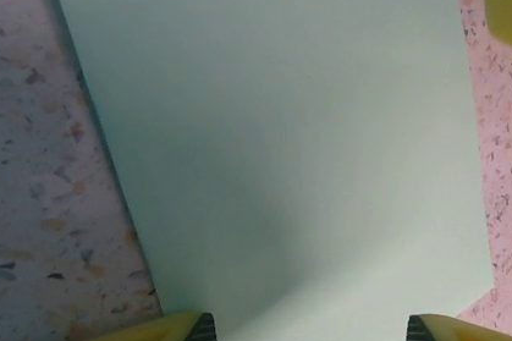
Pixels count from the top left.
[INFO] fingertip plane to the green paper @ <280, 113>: 0.026 m
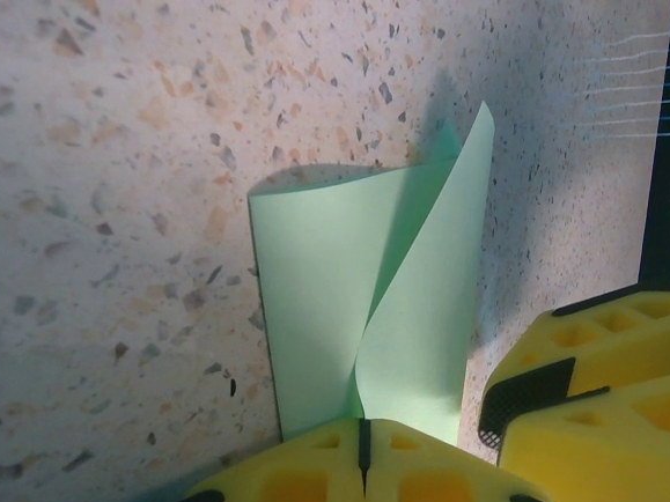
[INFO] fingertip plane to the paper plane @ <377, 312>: 0.018 m
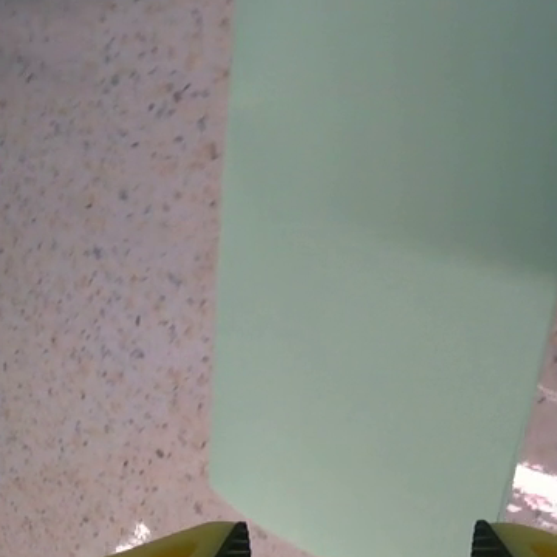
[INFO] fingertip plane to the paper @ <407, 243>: 0.069 m
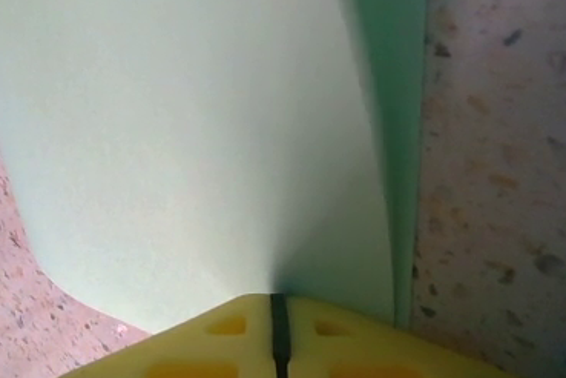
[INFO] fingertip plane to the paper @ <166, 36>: 0.010 m
